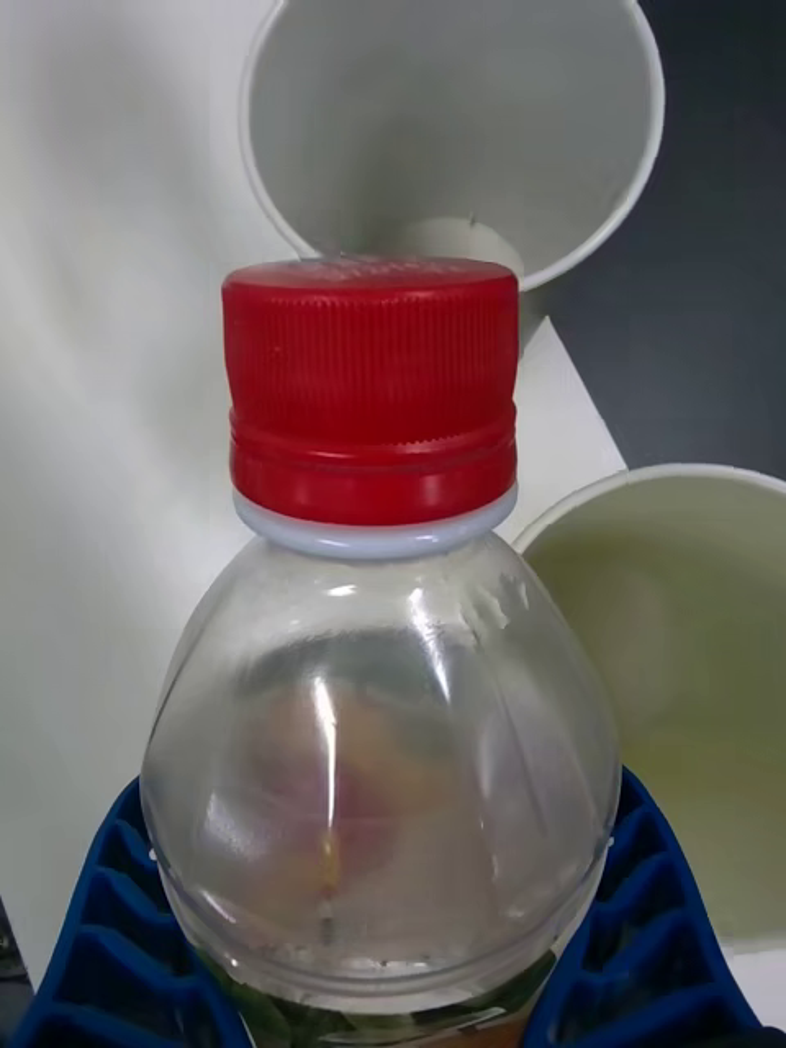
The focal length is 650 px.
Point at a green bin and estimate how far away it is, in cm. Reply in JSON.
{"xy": [706, 655], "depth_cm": 47.5}
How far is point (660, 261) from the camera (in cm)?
54.3
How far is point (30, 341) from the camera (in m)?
0.568
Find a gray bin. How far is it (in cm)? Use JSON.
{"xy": [631, 182], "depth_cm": 30.6}
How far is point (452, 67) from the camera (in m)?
0.401
